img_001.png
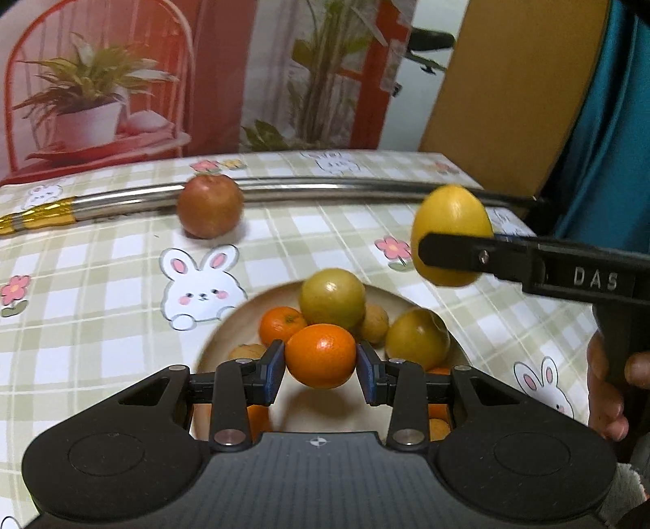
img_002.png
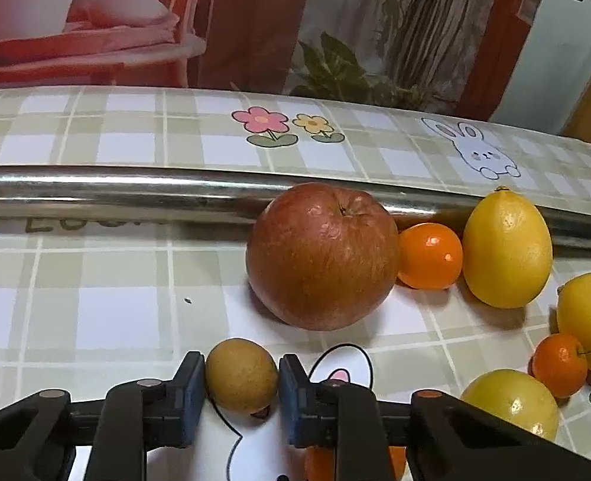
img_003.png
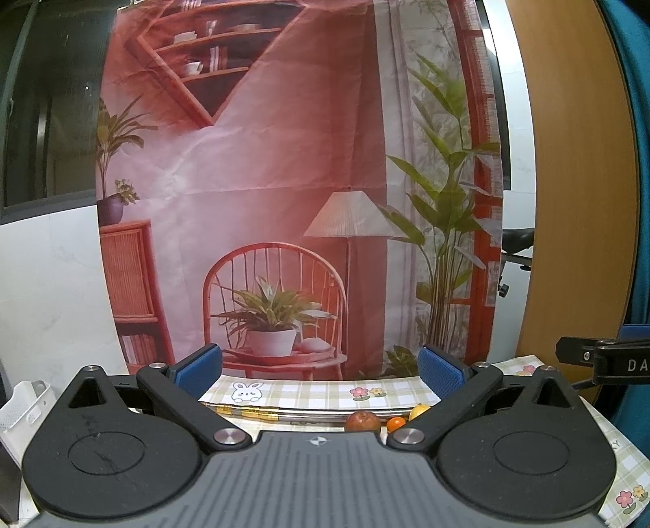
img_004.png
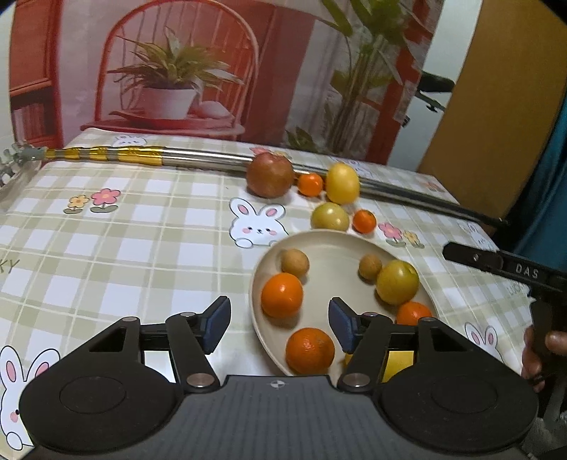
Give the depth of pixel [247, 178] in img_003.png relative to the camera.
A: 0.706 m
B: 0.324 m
A
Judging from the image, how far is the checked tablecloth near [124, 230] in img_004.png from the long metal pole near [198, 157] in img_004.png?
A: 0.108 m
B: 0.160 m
B
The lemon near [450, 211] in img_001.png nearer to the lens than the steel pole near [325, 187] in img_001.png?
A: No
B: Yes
B
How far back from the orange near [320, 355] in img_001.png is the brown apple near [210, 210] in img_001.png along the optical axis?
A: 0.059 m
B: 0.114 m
B
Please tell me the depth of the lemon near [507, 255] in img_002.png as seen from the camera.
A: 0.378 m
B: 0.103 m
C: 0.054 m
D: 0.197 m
D
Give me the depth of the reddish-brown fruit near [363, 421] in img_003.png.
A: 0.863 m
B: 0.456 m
B
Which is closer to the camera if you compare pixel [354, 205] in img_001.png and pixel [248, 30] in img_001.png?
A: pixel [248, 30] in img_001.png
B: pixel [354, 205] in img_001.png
B
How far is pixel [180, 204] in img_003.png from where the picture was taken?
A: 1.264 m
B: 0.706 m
B
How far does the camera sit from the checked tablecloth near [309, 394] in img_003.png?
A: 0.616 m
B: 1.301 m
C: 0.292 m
A
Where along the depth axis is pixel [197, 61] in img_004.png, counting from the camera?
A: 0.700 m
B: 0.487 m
B
